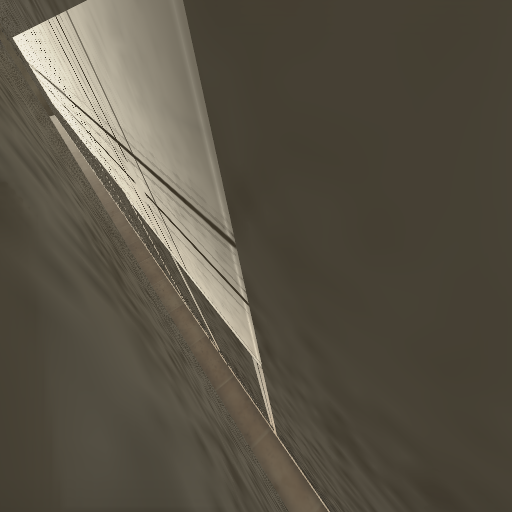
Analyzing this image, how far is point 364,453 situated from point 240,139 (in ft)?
1.04

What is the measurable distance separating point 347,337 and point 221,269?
21.3 cm

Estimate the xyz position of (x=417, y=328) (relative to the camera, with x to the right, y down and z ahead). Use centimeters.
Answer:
(7.1, 3.2, 10.7)

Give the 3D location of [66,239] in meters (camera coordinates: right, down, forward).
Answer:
(-0.154, -0.013, 0.196)

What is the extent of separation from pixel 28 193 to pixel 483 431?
0.30m

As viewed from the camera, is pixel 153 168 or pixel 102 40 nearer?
pixel 102 40

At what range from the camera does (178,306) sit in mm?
1681

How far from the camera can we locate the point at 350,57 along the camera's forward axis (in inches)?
2.90

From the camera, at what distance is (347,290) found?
13.3cm

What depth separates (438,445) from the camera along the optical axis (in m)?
0.14

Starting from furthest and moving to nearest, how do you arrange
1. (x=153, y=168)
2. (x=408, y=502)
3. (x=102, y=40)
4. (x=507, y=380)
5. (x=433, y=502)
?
(x=153, y=168), (x=102, y=40), (x=408, y=502), (x=433, y=502), (x=507, y=380)

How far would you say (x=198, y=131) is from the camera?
7.09 inches

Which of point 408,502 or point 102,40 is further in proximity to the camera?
point 102,40

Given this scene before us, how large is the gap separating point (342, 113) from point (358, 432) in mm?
273

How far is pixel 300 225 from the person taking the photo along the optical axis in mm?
138

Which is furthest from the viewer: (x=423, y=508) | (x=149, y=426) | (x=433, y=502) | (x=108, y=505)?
(x=423, y=508)

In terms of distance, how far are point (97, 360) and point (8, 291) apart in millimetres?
51

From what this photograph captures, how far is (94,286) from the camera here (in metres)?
0.19

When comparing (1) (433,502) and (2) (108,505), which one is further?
(1) (433,502)

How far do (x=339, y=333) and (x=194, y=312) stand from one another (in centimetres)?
124.9

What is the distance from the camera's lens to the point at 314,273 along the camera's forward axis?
152 millimetres

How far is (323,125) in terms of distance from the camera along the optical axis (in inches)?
3.66

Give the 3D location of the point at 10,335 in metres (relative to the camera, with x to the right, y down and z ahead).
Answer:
(-0.070, 0.023, 0.069)
